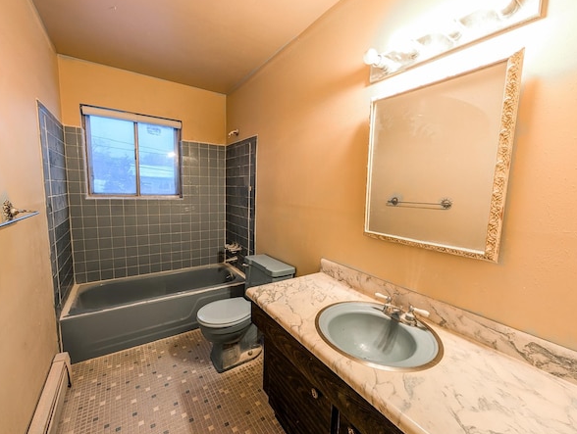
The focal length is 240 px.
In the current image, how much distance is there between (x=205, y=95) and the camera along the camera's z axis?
288 centimetres

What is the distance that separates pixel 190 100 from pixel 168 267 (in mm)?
1982

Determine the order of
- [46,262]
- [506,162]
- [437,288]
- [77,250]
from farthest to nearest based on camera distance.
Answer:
[77,250], [46,262], [437,288], [506,162]

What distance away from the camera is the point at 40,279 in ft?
4.70

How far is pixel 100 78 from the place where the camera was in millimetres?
2318

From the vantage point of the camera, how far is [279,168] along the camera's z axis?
2072 mm

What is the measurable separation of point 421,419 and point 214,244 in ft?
9.34

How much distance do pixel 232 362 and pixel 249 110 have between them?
230 centimetres

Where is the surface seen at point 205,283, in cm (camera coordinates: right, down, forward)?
(-102, 82, 297)

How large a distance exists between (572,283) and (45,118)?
2.89 metres

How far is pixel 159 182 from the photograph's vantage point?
9.21 feet

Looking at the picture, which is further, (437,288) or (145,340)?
(145,340)

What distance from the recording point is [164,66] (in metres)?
2.28

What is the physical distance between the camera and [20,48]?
4.26ft

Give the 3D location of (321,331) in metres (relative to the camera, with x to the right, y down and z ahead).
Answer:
(0.13, 0.46, 0.98)

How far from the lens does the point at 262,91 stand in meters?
2.25

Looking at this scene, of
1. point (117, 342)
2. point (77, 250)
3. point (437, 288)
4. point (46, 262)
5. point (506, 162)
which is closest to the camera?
point (506, 162)

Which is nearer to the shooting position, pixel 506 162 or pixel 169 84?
pixel 506 162

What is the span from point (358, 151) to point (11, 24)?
189 cm

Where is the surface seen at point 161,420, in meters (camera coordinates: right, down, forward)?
(-0.74, 1.18, 1.39)

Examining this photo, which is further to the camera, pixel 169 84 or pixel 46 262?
pixel 169 84

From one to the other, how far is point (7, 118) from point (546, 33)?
2156 millimetres

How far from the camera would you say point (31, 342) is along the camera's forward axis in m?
1.24
